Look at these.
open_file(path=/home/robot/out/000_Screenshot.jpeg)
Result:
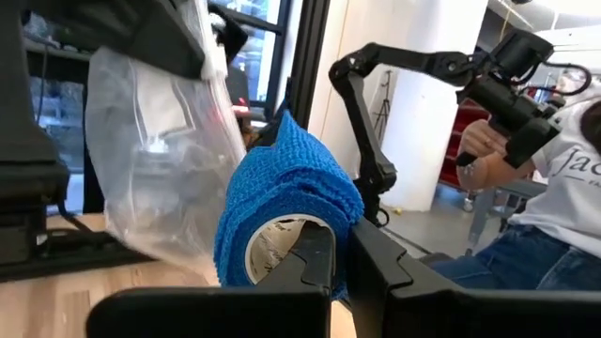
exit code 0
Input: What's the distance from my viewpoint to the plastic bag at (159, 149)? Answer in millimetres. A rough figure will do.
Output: 157 mm
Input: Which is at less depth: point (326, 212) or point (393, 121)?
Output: point (326, 212)
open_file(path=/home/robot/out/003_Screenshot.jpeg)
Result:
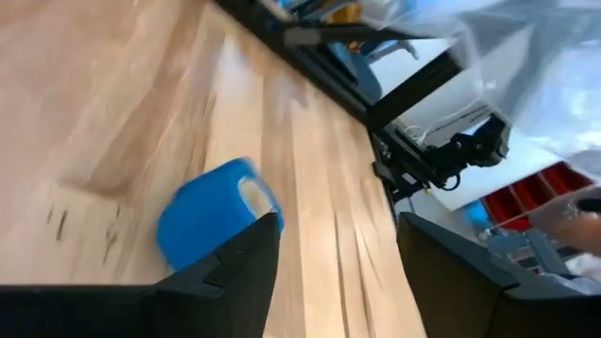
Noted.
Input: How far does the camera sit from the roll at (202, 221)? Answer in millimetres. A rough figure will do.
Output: 156 mm
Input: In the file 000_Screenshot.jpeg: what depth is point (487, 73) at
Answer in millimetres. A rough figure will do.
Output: 458 mm
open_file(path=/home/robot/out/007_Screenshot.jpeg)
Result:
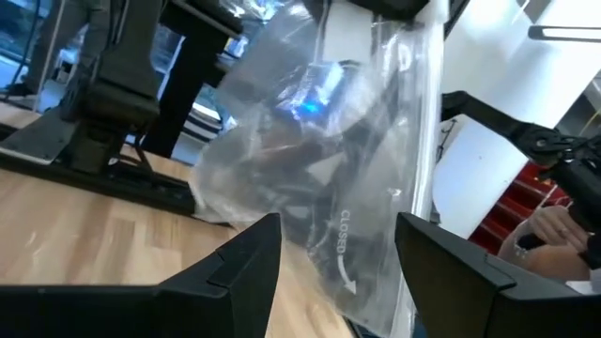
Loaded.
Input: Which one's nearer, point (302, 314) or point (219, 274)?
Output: point (219, 274)
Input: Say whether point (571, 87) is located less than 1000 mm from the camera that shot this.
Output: nope
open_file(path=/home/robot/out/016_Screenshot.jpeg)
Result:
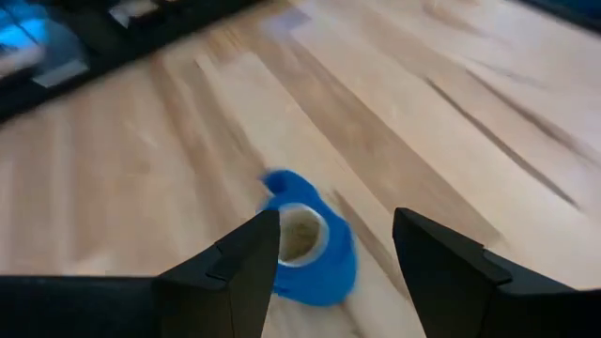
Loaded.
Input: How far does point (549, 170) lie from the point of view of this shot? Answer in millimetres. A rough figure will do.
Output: 193 mm
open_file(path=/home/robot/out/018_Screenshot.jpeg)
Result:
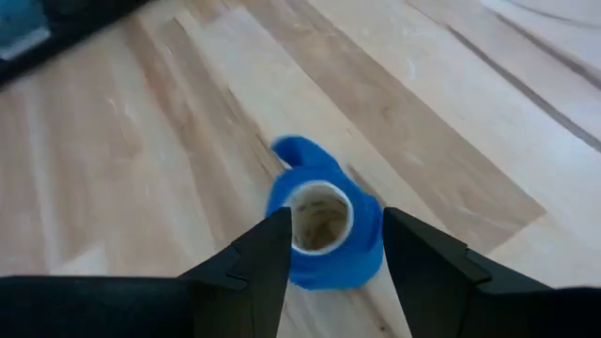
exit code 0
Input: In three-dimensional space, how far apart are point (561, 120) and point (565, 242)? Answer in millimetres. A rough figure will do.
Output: 69 mm
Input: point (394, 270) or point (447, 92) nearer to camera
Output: point (394, 270)
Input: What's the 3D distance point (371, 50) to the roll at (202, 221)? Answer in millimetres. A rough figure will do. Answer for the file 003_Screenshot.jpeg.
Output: 1799 mm
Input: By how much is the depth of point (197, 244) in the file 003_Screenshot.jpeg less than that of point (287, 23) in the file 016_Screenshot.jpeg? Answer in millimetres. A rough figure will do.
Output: 175 mm
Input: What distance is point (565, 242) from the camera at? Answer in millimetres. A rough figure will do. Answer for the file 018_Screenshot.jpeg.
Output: 147 mm
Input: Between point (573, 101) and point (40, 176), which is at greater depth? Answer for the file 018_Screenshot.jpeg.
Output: point (40, 176)
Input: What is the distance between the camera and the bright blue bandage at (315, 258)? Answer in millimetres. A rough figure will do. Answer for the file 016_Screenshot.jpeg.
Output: 143 mm
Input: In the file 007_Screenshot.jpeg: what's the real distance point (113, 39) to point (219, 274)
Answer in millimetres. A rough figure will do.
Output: 422 mm
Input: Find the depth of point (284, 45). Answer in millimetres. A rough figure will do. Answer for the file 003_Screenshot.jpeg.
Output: 415 mm
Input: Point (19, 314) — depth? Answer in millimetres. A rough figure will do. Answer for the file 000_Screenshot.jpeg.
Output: 308 mm
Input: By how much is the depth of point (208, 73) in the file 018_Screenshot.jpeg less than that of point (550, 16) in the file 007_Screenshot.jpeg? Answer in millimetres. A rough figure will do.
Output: 2103 mm
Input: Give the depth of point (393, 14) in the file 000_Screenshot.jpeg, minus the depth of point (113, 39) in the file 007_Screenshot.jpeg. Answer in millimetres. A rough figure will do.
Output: 2352 mm
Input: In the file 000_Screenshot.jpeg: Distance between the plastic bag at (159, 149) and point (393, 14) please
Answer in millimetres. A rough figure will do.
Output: 3063 mm
